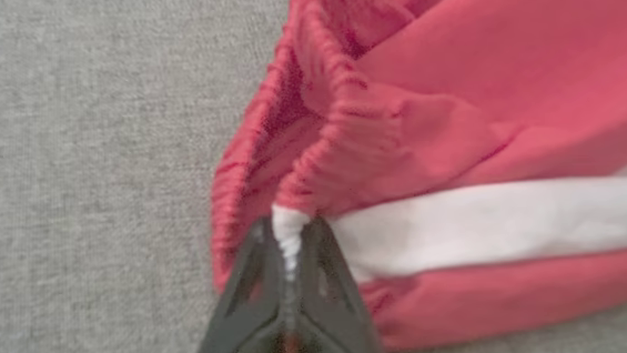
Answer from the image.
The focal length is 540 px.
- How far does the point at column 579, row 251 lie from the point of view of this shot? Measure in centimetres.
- 10.6cm
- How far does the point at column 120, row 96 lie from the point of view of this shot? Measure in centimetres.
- 12.2cm
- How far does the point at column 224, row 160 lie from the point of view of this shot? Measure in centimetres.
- 11.1cm
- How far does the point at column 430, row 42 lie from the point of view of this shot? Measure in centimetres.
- 11.8cm
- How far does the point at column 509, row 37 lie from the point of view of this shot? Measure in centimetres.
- 12.2cm
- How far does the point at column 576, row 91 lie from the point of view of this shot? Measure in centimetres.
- 12.3cm
